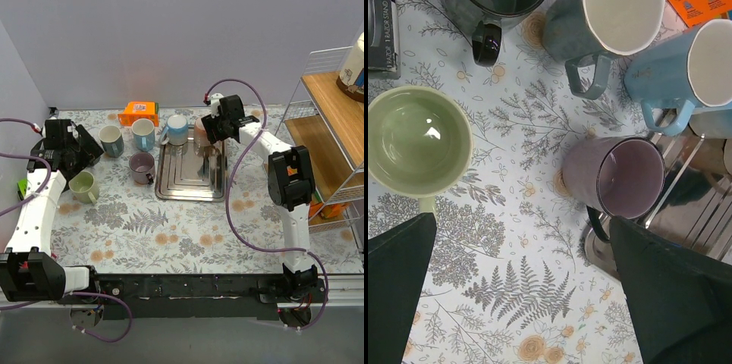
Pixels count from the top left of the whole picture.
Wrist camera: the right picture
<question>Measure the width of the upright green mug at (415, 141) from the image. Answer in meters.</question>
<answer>That'd be about 0.086 m.</answer>
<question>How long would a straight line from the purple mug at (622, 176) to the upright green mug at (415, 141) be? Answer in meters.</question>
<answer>That's roughly 0.252 m.</answer>
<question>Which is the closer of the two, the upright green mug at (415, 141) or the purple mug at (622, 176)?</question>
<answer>The upright green mug.</answer>
